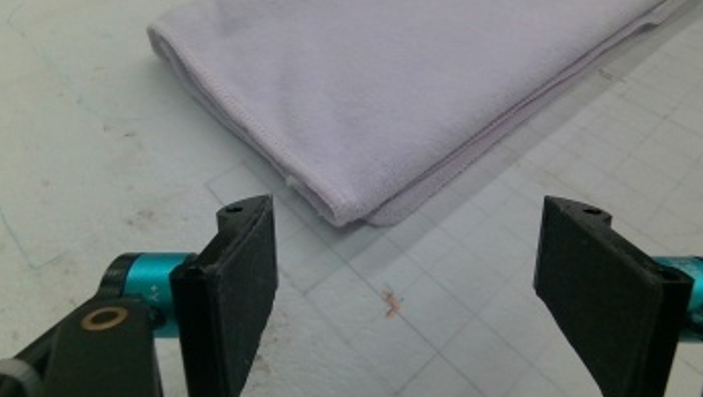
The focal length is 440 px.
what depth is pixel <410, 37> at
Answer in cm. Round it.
24

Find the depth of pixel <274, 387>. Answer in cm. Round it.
14

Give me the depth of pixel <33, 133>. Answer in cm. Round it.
22

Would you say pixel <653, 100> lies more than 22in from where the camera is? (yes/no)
No.

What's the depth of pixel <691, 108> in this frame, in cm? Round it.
23

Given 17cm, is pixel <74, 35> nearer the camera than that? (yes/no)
No.

